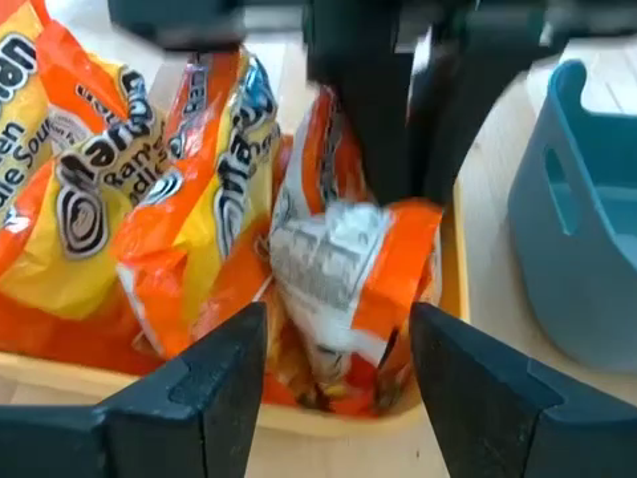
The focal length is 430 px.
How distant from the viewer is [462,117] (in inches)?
5.50

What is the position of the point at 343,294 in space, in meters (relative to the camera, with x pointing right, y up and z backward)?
(0.007, -0.017, -0.132)

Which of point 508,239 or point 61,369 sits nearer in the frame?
point 61,369

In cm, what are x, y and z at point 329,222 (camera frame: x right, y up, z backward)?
(0.3, 0.5, -14.1)

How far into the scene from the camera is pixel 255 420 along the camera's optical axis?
0.089 metres

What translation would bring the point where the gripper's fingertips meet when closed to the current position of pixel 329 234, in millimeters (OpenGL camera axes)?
(-1, 22, -29)

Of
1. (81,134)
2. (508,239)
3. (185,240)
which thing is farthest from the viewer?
(508,239)

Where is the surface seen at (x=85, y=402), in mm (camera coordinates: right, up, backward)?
(-102, -72, -181)

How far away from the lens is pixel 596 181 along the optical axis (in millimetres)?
274

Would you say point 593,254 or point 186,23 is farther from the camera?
point 593,254

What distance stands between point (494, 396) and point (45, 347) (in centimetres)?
12.0

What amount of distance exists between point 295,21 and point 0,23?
4.54 inches

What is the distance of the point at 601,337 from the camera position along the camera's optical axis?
0.183 m

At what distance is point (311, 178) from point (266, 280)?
0.129 feet

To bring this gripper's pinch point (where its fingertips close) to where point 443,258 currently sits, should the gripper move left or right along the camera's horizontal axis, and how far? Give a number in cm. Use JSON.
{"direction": "right", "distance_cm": 3.9}

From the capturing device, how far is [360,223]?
13.8 cm

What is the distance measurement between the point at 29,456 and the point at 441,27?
14.7 cm

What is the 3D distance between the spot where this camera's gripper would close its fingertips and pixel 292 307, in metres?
0.037

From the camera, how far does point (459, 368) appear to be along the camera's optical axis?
0.080 m

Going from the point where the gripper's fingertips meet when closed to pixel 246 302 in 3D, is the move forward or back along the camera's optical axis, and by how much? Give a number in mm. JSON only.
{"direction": "forward", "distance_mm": 25}

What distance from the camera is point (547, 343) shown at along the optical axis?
21.7 cm

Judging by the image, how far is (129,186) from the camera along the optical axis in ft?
0.461

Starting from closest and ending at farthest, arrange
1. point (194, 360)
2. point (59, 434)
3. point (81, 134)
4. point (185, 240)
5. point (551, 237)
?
point (59, 434) < point (194, 360) < point (185, 240) < point (81, 134) < point (551, 237)

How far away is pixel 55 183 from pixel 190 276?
50 millimetres

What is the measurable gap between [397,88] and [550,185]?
11.3cm

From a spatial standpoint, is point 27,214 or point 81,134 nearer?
point 27,214

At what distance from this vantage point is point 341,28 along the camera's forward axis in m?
0.121
